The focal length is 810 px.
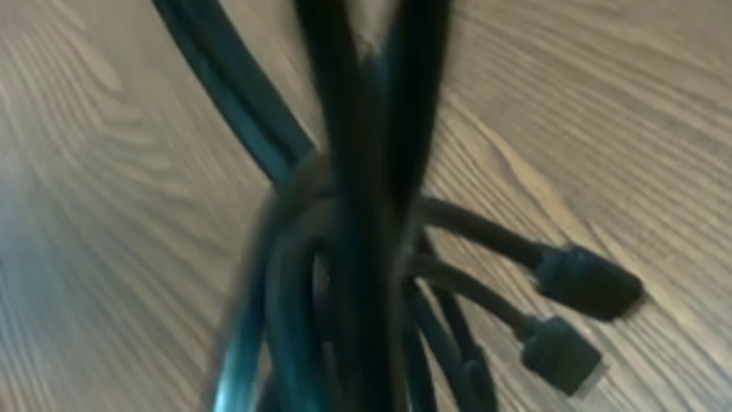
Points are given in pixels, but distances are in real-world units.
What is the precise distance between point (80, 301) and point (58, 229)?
0.064 meters

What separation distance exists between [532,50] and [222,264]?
228 millimetres

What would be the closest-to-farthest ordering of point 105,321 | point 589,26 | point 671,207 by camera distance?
point 671,207, point 105,321, point 589,26

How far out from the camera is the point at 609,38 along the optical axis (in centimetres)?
48.9

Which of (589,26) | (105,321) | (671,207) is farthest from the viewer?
(589,26)

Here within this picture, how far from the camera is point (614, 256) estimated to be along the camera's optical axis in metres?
0.395

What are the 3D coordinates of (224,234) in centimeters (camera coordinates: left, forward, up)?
(8.1, 46.9, -1.7)

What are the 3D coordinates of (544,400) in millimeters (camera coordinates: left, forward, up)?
(-81, 358, -88)

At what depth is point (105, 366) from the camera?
43.1cm

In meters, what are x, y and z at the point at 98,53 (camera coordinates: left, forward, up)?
(0.200, 0.613, 0.114)

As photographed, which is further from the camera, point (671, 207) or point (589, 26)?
point (589, 26)

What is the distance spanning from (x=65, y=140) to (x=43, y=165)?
0.92 inches

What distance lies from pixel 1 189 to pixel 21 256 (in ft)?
0.222

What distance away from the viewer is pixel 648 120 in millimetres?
442

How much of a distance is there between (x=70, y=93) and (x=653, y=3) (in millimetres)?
405

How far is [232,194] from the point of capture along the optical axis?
486 mm

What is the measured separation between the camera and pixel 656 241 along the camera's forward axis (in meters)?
0.394

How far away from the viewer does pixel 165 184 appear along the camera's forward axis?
50.6cm

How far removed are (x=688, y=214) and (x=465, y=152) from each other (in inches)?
5.00

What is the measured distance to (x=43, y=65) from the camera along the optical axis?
2.039ft

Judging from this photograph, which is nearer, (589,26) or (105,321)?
(105,321)

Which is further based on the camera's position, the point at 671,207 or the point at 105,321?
the point at 105,321

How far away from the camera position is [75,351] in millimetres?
443
